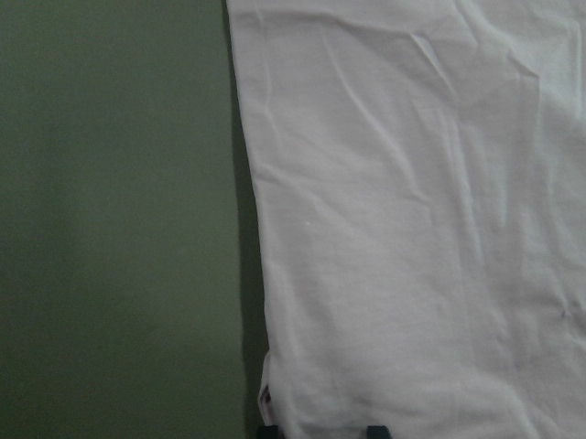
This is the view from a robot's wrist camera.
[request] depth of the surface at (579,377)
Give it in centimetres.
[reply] 18.5 cm
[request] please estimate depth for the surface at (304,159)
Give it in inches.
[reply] 7.4 in
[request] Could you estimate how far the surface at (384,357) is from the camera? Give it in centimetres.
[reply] 17.6 cm
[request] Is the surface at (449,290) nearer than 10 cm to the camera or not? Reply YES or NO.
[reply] NO
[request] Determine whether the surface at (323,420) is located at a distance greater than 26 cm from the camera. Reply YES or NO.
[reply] NO
